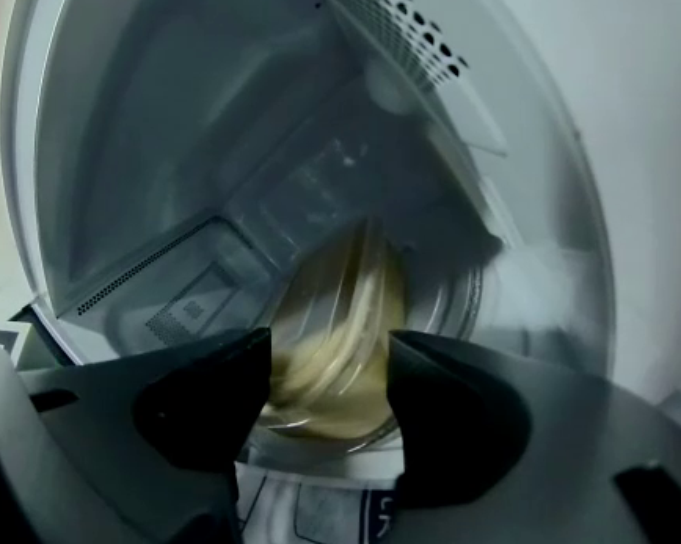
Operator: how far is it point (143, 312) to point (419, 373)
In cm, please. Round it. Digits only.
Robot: 27
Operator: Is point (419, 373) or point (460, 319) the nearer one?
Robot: point (419, 373)
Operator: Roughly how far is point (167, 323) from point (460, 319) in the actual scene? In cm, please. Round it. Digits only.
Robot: 28
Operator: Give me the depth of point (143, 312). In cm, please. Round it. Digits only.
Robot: 21
